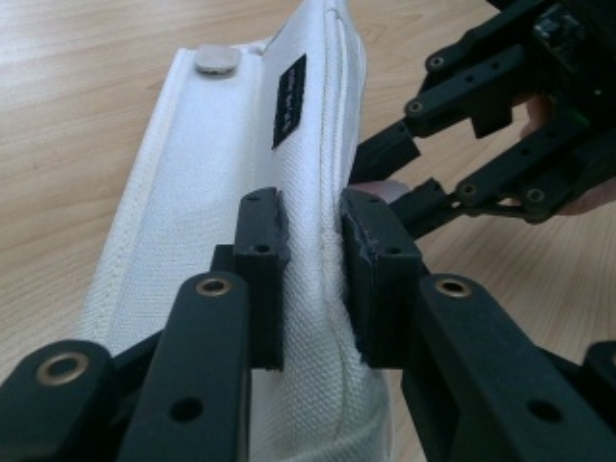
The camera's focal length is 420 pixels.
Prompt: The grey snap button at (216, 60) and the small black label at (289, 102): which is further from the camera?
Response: the grey snap button

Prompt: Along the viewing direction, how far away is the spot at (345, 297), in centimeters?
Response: 9.7 cm

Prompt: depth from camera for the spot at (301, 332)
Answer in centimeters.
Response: 9.3 cm

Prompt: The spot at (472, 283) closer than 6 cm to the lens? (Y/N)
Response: N

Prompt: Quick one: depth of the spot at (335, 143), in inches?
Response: 5.4 in

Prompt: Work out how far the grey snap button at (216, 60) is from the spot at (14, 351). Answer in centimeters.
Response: 18.6 cm

